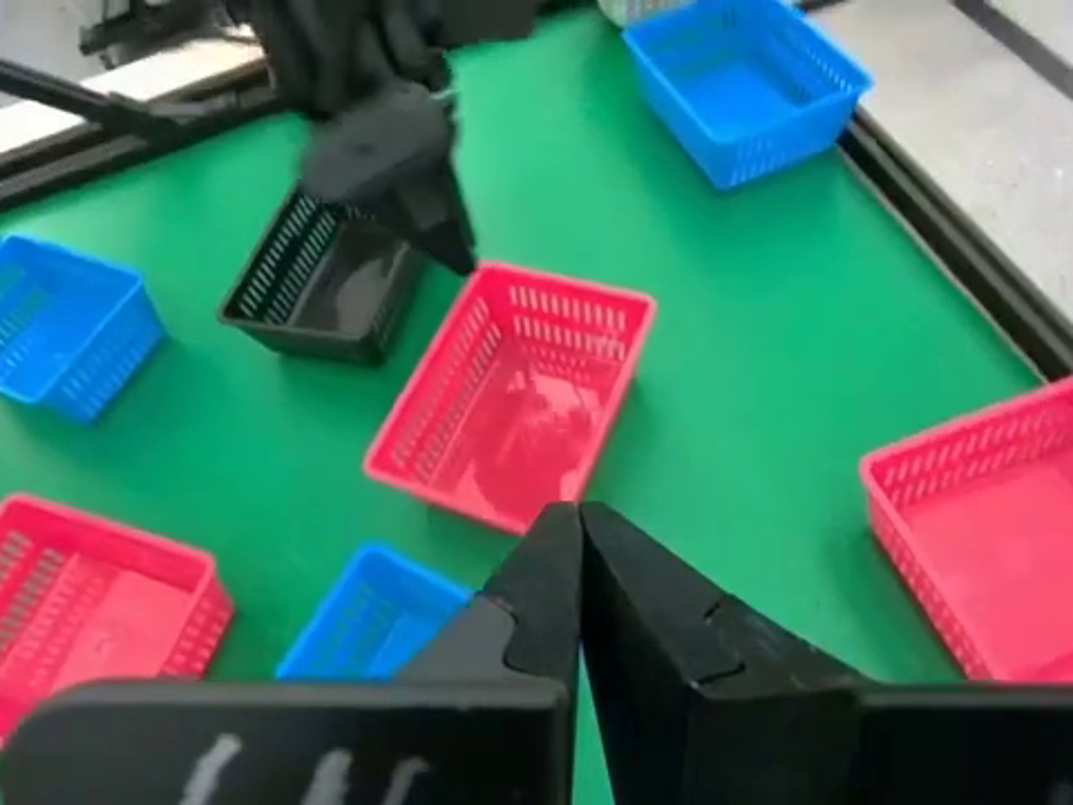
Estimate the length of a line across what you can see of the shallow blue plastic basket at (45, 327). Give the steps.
Real span ≈ 11.9 cm
Opposite edges: (5, 394), (73, 253)
Span in the image = sqrt((73 - 5)^2 + (394 - 253)^2) = 157 px
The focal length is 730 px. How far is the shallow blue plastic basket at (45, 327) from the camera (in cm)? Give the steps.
Distance from the camera = focal length * real span / span in the image = 730 * 11.9 / 157 = 55.3 cm
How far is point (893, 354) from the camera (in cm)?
42.1
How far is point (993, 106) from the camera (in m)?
1.625
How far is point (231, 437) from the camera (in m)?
0.481
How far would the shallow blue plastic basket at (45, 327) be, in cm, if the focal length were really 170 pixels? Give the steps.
Distance from the camera = focal length * real span / span in the image = 170 * 11.9 / 157 = 12.9 cm
